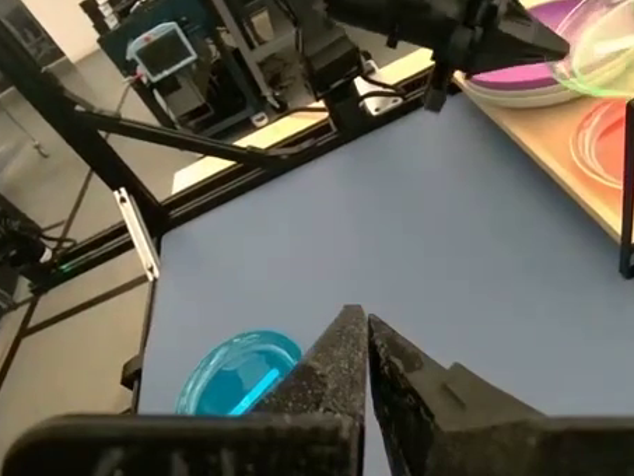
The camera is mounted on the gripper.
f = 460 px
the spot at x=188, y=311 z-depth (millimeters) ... 594
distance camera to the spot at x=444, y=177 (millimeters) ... 568
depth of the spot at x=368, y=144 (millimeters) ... 686
